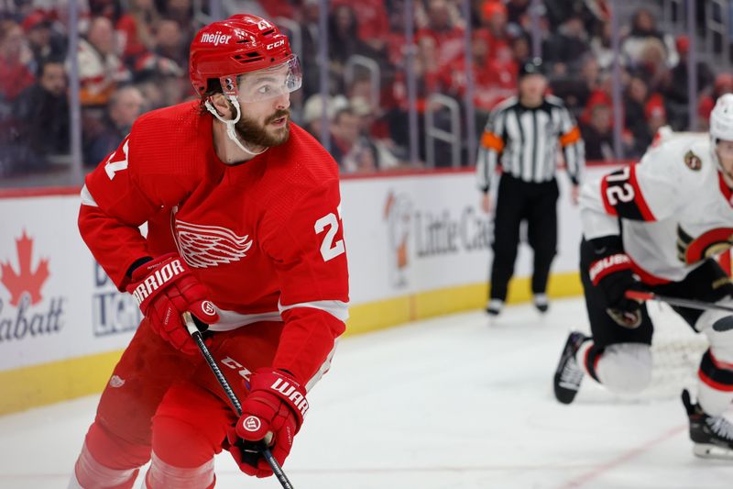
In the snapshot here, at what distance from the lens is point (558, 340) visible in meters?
13.0

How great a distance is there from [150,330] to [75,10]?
5418 millimetres

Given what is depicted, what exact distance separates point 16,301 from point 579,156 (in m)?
6.04

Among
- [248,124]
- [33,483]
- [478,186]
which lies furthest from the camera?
[478,186]

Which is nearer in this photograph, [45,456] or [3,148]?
[45,456]

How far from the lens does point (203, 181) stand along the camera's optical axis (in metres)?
4.87

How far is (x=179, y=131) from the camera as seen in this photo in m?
4.96

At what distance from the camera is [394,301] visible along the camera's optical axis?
14219mm

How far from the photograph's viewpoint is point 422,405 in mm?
9586

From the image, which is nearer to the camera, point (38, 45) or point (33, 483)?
point (33, 483)

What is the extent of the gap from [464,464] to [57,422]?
189cm

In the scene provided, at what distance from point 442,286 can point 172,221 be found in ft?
33.2

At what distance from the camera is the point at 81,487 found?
17.0 ft

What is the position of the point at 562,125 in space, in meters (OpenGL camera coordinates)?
(1.20, 0.73, -14.33)

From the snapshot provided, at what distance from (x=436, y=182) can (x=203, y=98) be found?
33.8 feet

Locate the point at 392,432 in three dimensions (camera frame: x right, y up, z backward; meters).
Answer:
(0.10, -0.69, -8.59)

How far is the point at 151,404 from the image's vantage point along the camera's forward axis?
5.13m

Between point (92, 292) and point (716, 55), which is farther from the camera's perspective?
point (716, 55)

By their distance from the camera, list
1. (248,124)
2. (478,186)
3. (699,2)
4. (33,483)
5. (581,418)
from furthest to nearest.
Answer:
1. (699,2)
2. (478,186)
3. (581,418)
4. (33,483)
5. (248,124)

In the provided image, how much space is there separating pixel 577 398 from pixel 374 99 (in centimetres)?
548

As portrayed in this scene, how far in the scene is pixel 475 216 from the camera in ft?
52.5

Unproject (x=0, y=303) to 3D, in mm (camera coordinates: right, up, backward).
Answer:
(-1394, -223, -8930)

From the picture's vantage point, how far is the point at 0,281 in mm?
8969
